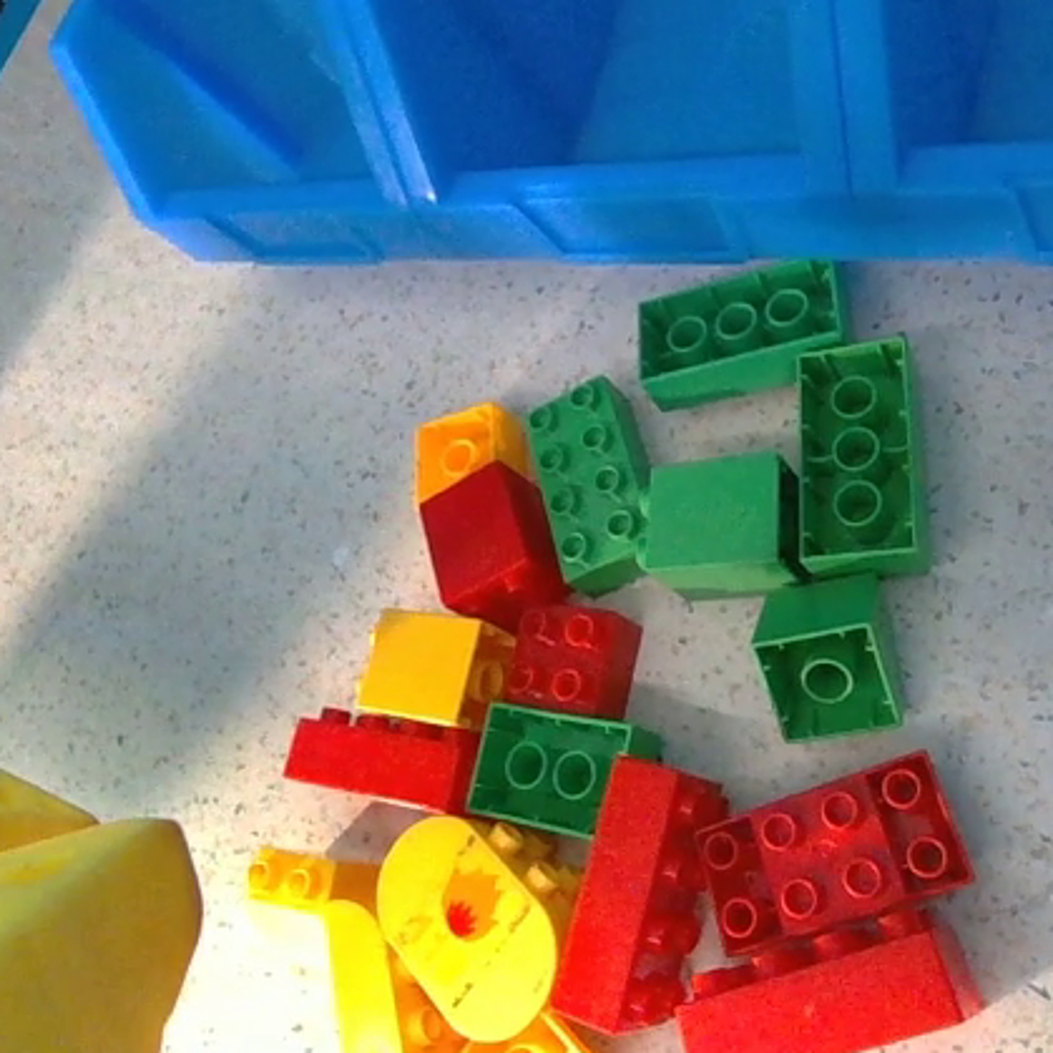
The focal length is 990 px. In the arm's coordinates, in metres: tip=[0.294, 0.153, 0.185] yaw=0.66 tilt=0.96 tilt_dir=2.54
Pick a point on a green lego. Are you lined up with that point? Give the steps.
Green lego: pixel (820, 642)
Where the gripper would land, going straight down: (940, 918)
Error right in the image ≈ -0.023 m
Error up in the image ≈ 0.068 m
Image right, in the arm's axes = (cos(yaw), sin(yaw)) = (cos(0.66), sin(0.66)) = (0.790, 0.613)
Image up, in the arm's axes = (-sin(yaw), cos(yaw)) = (-0.613, 0.790)
Move = error right * image right + error up * image up = -0.023 * (0.790, 0.613) + 0.068 * (-0.613, 0.790) = (-0.060, 0.040) m
Goal = tip + move = (0.294, 0.153) + (-0.060, 0.040) = (0.234, 0.193) m
Distance to move = sqrt((-0.060)^2 + 0.040^2) = 0.072 m
Lined up (within 0.02 m)? 0.072 >= 0.02, so no
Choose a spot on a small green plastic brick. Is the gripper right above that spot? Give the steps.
Small green plastic brick: pixel (720, 340)
Where the gripper would land, going straight down: (940, 918)
Error right in the image ≈ -0.047 m
Error up in the image ≈ 0.166 m
Image right, in the arm's axes = (cos(yaw), sin(yaw)) = (cos(0.66), sin(0.66)) = (0.790, 0.613)
Image up, in the arm's axes = (-sin(yaw), cos(yaw)) = (-0.613, 0.790)
Move = error right * image right + error up * image up = -0.047 * (0.790, 0.613) + 0.166 * (-0.613, 0.790) = (-0.139, 0.102) m
Goal = tip + move = (0.294, 0.153) + (-0.139, 0.102) = (0.155, 0.255) m
Distance to move = sqrt((-0.139)^2 + 0.102^2) = 0.172 m
Lined up (within 0.02 m)? 0.172 >= 0.02, so no
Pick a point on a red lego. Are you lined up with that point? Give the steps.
Red lego: pixel (637, 926)
Where the gripper would land, going straight down: (940, 918)
Error right in the image ≈ -0.071 m
Error up in the image ≈ 0.000 m
Image right, in the arm's axes = (cos(yaw), sin(yaw)) = (cos(0.66), sin(0.66)) = (0.790, 0.613)
Image up, in the arm's axes = (-sin(yaw), cos(yaw)) = (-0.613, 0.790)
Move = error right * image right + error up * image up = -0.071 * (0.790, 0.613) + 0.000 * (-0.613, 0.790) = (-0.056, -0.044) m
Goal = tip + move = (0.294, 0.153) + (-0.056, -0.044) = (0.238, 0.109) m
Distance to move = sqrt((-0.056)^2 + (-0.044)^2) = 0.071 m
Lined up (within 0.02 m)? 0.071 >= 0.02, so no
